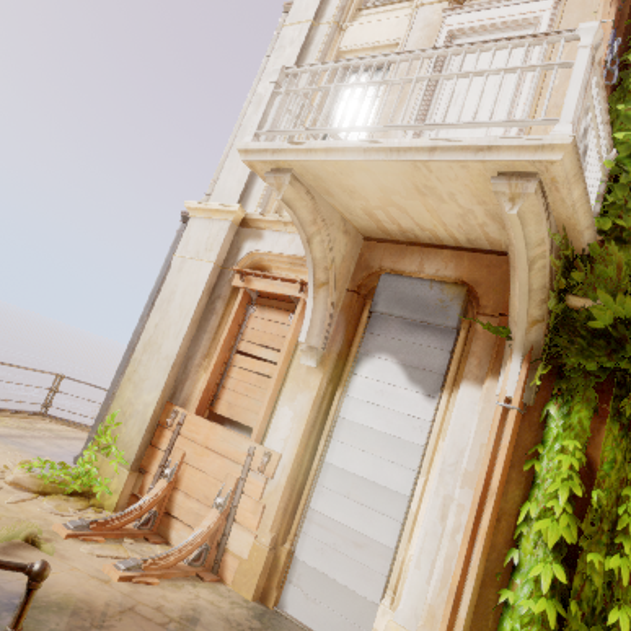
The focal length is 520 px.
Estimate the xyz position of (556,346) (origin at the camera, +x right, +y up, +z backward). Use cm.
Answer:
(235, -28, -505)

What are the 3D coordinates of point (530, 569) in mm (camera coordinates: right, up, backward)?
(1895, -2210, -4694)

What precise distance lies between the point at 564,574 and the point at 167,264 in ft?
23.2

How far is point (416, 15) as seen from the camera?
7838 millimetres

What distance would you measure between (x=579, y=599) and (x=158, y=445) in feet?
18.0

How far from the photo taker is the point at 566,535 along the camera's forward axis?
4583 millimetres

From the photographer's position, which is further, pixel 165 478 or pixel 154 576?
pixel 165 478

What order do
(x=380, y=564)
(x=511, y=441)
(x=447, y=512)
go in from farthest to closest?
(x=380, y=564) → (x=447, y=512) → (x=511, y=441)

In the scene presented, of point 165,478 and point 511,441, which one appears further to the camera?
point 165,478

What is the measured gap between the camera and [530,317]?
16.3 ft

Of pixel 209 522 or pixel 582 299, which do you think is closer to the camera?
pixel 582 299

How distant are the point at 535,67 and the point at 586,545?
4.13 m

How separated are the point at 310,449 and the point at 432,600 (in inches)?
84.0

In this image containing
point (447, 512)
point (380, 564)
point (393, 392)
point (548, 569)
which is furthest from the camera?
point (393, 392)

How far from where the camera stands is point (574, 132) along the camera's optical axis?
3.93 meters

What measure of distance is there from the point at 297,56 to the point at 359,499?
7.27m

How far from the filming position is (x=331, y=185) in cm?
570

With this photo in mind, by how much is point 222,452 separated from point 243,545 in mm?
1174

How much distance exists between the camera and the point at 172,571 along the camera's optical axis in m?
6.06

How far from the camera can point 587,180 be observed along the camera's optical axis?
4.93 meters

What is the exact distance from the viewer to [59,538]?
603cm

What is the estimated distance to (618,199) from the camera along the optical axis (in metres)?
5.37

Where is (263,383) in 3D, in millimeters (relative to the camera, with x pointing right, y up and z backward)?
(-713, -923, -7346)
